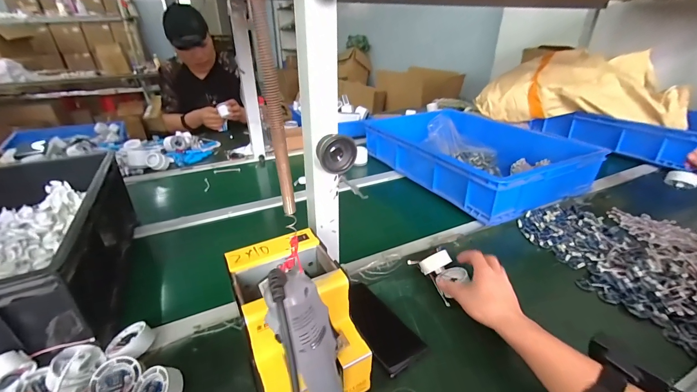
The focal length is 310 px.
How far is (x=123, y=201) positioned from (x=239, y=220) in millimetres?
475

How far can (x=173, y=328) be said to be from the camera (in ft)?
1.551

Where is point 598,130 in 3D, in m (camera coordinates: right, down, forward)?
(0.905, -0.238, 1.107)

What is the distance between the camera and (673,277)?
515mm

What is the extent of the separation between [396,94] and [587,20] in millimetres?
1288

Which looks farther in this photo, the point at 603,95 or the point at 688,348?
the point at 603,95

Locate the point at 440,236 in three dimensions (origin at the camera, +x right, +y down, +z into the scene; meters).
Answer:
(0.199, 0.088, 0.662)

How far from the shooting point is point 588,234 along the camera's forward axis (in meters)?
0.665

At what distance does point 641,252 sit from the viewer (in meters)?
0.595

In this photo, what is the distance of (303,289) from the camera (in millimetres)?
219

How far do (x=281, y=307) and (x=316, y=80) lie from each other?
11.71 inches

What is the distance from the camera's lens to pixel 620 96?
3.589 ft

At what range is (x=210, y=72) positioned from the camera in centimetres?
144.0

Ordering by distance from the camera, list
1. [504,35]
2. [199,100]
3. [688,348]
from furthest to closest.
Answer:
1. [504,35]
2. [199,100]
3. [688,348]

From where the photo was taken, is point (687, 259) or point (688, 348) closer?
point (688, 348)

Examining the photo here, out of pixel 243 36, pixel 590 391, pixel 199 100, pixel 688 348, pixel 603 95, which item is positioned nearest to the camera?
pixel 590 391

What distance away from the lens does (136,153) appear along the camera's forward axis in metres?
0.992

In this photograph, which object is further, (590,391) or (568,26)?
(568,26)

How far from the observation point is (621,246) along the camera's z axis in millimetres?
634

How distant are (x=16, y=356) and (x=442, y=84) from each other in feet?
8.166

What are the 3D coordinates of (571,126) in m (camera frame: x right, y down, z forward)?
(0.882, -0.273, 1.207)

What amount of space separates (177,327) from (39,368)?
152mm

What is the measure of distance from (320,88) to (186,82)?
136.4cm
